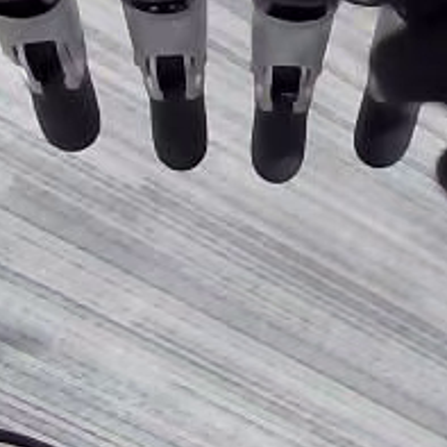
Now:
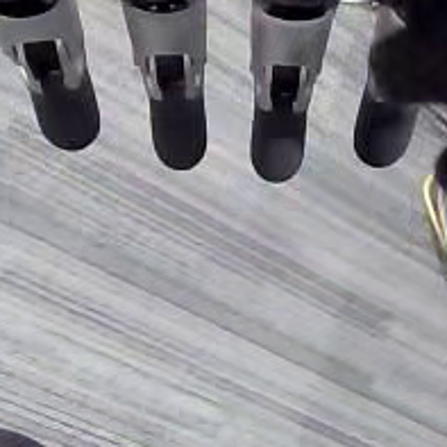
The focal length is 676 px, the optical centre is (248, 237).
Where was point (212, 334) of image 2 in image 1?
[334, 393]
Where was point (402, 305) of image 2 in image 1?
out of view
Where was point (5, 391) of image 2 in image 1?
[133, 443]
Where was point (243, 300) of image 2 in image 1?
[367, 359]
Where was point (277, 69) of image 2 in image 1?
on the gripper
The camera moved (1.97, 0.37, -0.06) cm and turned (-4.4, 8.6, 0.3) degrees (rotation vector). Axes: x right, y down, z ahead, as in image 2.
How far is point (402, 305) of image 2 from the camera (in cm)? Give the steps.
Same point in image 1: out of view, so can't triangulate
Depth by eye: about 75.8 cm
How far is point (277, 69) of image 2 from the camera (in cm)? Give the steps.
Same point in image 1: it moves with the camera, so can't triangulate
Depth by eye: about 15.1 cm
